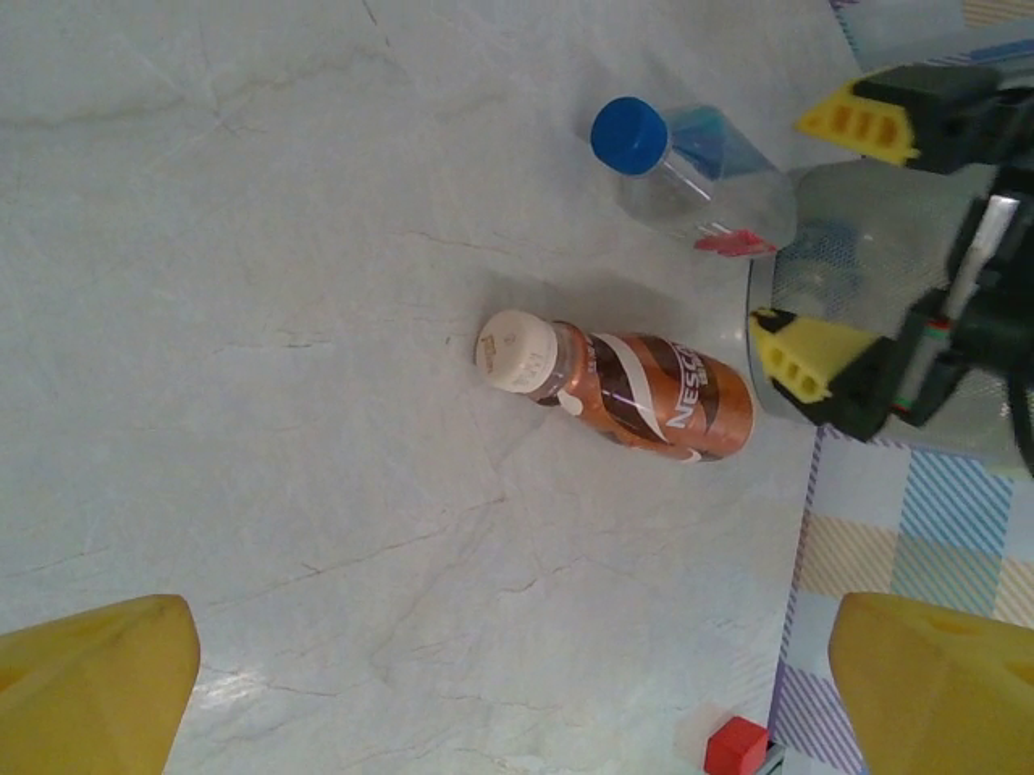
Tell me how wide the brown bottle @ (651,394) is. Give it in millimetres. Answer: roughly 45 mm
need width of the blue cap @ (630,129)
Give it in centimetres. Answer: roughly 3.5 cm
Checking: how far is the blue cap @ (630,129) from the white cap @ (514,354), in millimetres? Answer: roughly 115 mm
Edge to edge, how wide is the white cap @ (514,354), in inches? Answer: roughly 1.3 in
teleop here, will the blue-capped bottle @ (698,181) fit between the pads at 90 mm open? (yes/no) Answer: yes
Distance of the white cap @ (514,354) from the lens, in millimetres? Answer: roughly 248 mm
